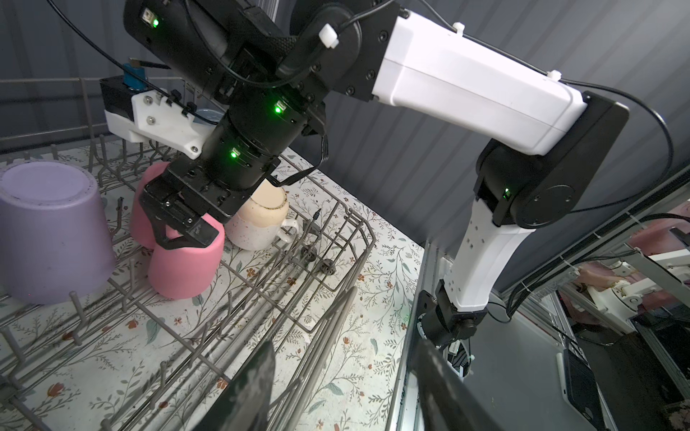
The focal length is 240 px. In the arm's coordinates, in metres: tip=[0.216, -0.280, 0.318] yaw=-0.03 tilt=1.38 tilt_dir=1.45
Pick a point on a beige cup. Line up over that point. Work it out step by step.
Beige cup: at (252, 228)
Going straight down, the gripper lands: below the picture
Offset right in the picture: about -0.067 m
Offset up in the picture: about 0.246 m
Picture right, in the arm's axes = (cos(yaw), sin(yaw)) = (cos(-0.03), sin(-0.03)) = (1.000, -0.030)
Picture up, in the arm's axes = (-sin(yaw), cos(yaw)) = (0.030, 1.000)
Move = offset right * picture right + offset up * picture up = -0.067 * (1.000, -0.030) + 0.246 * (0.030, 1.000) = (-0.060, 0.248) m
New position = tip + move = (0.216, -0.280) + (-0.060, 0.248) = (0.156, -0.032) m
Distance to move = sqrt((-0.060)^2 + 0.248^2) = 0.255 m
Lined up to begin with (within 0.02 m)? 0.255 >= 0.02, so no
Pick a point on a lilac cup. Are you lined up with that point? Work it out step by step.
Lilac cup: at (61, 240)
Going straight down, the gripper lands: below the picture
Offset right in the picture: about -0.217 m
Offset up in the picture: about 0.125 m
Picture right, in the arm's axes = (cos(yaw), sin(yaw)) = (cos(-0.03), sin(-0.03)) = (1.000, -0.030)
Picture up, in the arm's axes = (-sin(yaw), cos(yaw)) = (0.030, 1.000)
Move = offset right * picture right + offset up * picture up = -0.217 * (1.000, -0.030) + 0.125 * (0.030, 1.000) = (-0.213, 0.132) m
New position = tip + move = (0.216, -0.280) + (-0.213, 0.132) = (0.003, -0.148) m
Distance to move = sqrt((-0.213)^2 + 0.132^2) = 0.251 m
Lined up (within 0.02 m)? 0.251 >= 0.02, so no
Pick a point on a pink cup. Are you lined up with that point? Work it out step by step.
Pink cup: at (183, 268)
Going straight down, the gripper lands: below the picture
Offset right in the picture: about -0.121 m
Offset up in the picture: about 0.145 m
Picture right, in the arm's axes = (cos(yaw), sin(yaw)) = (cos(-0.03), sin(-0.03)) = (1.000, -0.030)
Picture up, in the arm's axes = (-sin(yaw), cos(yaw)) = (0.030, 1.000)
Move = offset right * picture right + offset up * picture up = -0.121 * (1.000, -0.030) + 0.145 * (0.030, 1.000) = (-0.117, 0.149) m
New position = tip + move = (0.216, -0.280) + (-0.117, 0.149) = (0.099, -0.131) m
Distance to move = sqrt((-0.117)^2 + 0.149^2) = 0.189 m
Lined up (within 0.02 m)? 0.189 >= 0.02, so no
